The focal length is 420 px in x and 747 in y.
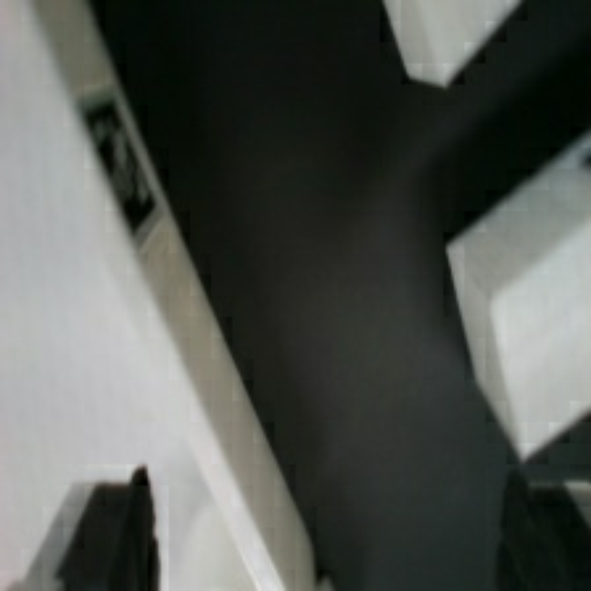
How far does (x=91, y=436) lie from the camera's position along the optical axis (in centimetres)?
14.0

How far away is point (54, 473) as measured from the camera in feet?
0.468

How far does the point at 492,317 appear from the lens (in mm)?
111

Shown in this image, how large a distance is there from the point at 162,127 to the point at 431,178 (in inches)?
3.29

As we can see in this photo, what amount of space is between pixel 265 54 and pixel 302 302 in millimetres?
45

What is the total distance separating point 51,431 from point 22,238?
0.037m

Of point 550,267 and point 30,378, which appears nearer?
point 550,267

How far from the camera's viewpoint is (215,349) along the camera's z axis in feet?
0.425

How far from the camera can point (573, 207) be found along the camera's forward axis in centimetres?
11.5

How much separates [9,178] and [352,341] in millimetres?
110

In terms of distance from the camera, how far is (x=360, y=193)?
13.2cm

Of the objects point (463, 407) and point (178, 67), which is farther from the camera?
point (463, 407)

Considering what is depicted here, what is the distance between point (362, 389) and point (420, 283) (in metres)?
0.028

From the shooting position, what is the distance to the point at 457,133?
13.0 cm

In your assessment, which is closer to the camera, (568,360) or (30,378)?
(568,360)

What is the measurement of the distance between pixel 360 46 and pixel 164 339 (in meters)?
0.073

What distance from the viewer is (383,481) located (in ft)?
0.495

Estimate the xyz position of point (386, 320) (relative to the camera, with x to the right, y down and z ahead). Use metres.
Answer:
(0.029, 0.006, 0.140)

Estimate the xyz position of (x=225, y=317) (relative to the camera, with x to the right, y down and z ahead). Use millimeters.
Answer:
(-24, 5, 137)

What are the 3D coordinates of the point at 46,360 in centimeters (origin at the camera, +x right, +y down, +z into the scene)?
(-8.2, 1.3, 13.5)

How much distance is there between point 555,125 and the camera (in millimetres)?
131
